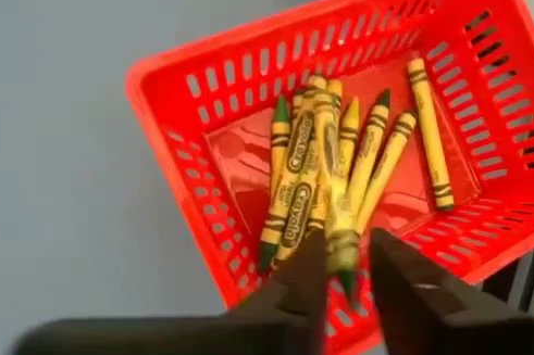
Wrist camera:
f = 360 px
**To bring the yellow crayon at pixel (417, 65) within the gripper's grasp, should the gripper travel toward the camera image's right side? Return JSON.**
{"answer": "yes"}

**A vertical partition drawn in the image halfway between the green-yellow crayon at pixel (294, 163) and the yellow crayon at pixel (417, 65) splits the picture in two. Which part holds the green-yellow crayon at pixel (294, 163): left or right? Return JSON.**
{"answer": "left"}

